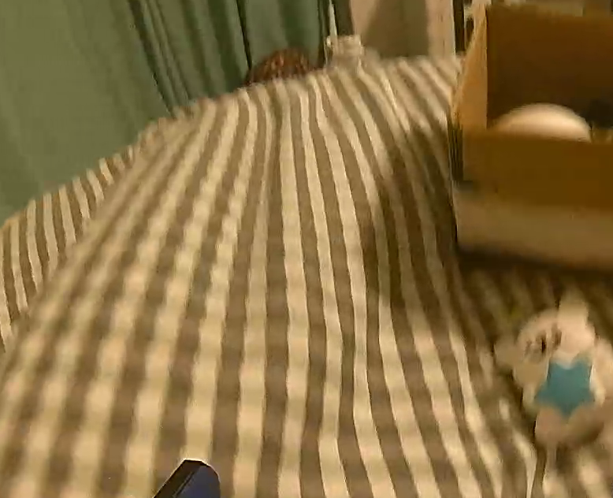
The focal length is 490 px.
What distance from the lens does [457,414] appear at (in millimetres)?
185

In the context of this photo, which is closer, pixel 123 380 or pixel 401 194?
pixel 123 380

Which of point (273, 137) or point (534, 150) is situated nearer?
point (534, 150)

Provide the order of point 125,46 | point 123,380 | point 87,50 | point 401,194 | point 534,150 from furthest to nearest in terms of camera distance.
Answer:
1. point 125,46
2. point 87,50
3. point 401,194
4. point 534,150
5. point 123,380

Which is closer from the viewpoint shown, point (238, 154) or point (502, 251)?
point (502, 251)

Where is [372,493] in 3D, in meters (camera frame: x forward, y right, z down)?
(0.146, 0.020, 0.081)

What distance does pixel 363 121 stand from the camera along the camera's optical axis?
370mm

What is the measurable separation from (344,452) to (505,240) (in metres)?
0.150

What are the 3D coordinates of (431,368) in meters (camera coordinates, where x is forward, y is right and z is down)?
(0.207, 0.055, 0.053)

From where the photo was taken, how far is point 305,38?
6.882ft

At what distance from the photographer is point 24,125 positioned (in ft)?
3.143

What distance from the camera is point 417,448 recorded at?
0.168 metres

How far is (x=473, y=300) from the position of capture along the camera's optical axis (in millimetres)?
244

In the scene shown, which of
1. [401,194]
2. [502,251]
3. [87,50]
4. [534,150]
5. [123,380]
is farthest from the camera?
[87,50]

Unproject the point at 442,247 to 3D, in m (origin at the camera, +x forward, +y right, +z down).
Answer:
(0.270, 0.077, -0.001)

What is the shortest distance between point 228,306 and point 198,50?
210.7cm

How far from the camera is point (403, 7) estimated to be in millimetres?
1870

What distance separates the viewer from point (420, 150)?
334mm

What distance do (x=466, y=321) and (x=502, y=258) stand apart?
0.050 metres

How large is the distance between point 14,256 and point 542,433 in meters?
0.415

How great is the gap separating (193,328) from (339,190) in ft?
0.471

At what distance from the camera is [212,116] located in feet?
1.172

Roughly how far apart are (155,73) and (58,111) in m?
0.936
